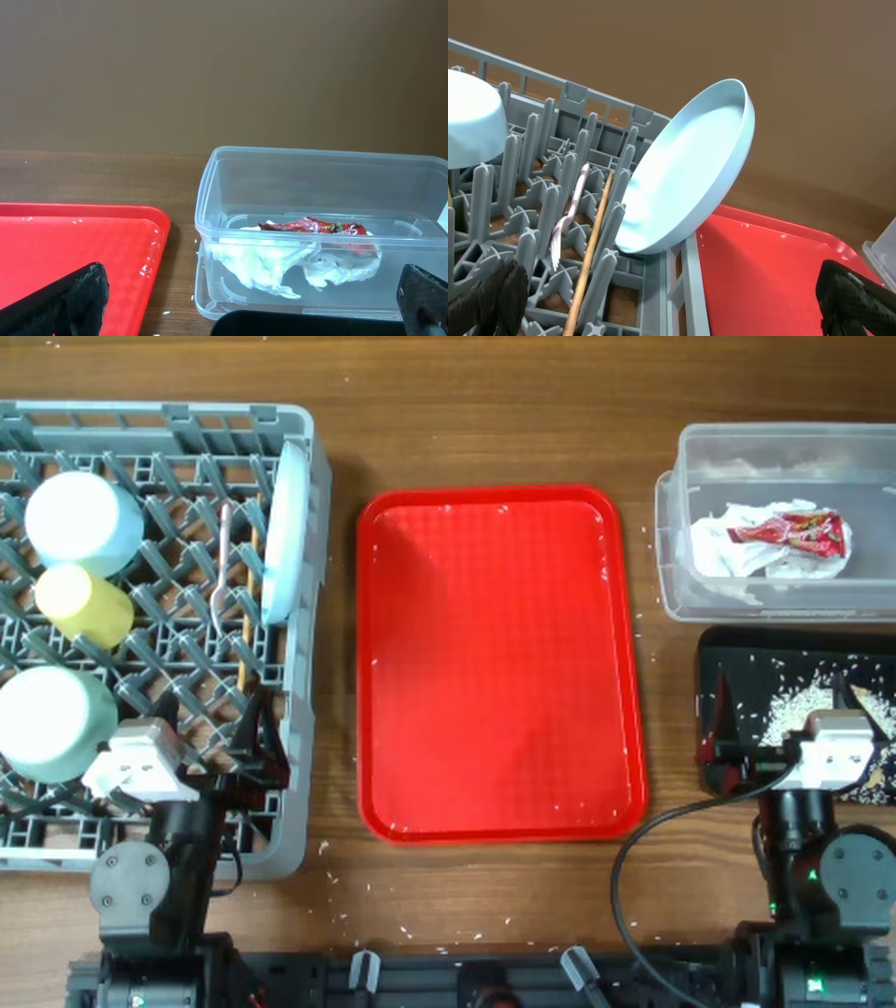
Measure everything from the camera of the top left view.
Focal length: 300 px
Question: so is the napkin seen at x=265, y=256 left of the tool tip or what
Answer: No

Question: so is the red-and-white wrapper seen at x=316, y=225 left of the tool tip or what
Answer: No

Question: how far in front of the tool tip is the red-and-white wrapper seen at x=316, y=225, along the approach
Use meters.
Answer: Roughly 0.225 meters ahead of the tips.

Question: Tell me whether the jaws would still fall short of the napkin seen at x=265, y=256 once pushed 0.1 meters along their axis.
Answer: Yes

